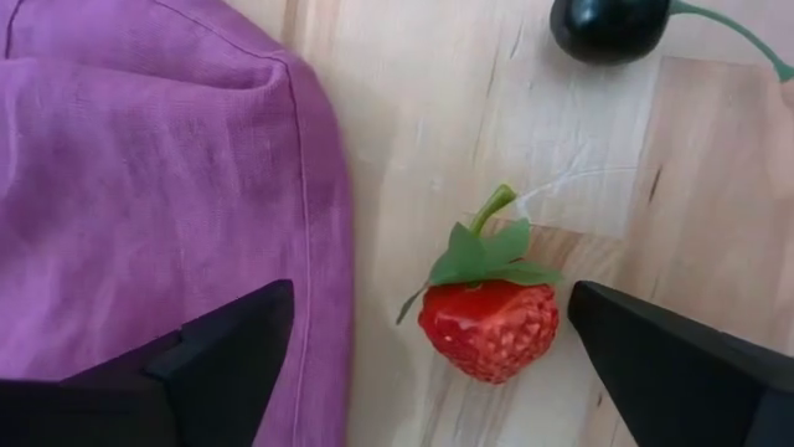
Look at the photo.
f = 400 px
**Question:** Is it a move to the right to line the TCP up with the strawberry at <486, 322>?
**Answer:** Yes.

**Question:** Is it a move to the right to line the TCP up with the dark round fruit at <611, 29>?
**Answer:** Yes.

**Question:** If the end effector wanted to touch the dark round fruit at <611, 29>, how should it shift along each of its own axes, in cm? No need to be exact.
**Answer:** 4 to the right; 7 up; 1 forward

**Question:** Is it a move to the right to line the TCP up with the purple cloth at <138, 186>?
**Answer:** No.

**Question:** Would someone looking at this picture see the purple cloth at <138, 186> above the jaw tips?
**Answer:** Yes.

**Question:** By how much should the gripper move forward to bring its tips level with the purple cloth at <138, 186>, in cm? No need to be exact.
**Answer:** 1

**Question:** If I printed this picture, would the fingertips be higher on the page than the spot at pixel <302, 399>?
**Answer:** Yes.

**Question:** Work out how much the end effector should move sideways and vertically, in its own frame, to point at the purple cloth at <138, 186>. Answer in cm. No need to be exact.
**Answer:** 8 to the left; 3 up

